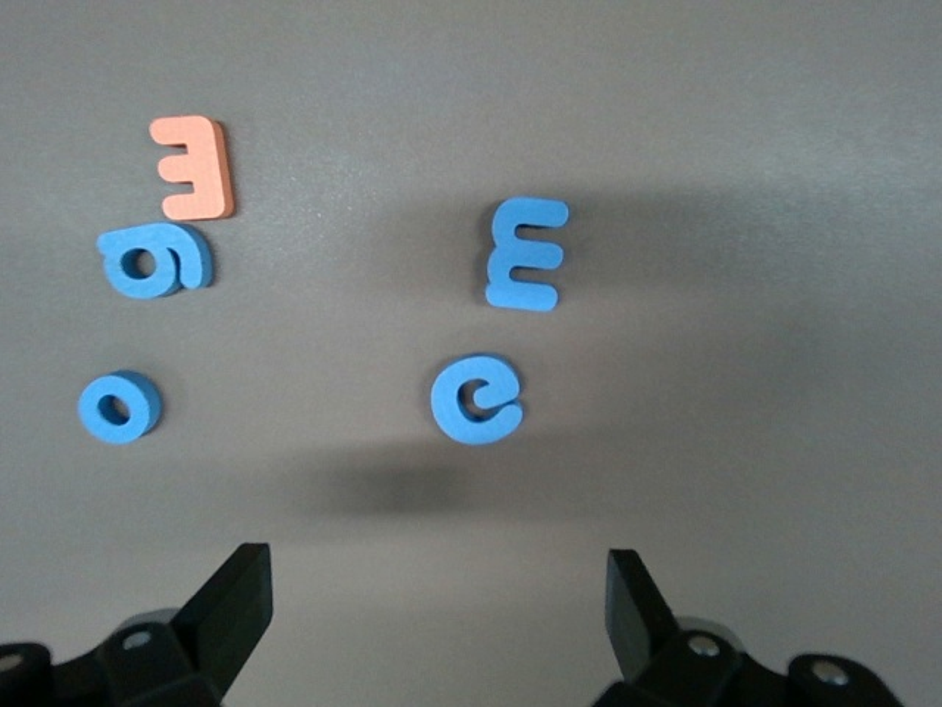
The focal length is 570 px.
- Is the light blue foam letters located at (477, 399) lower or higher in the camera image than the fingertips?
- Higher
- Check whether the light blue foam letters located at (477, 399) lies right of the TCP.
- Yes
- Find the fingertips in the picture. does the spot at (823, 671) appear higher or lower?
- Lower
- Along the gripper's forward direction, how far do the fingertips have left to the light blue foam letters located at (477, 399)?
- 1.6 in
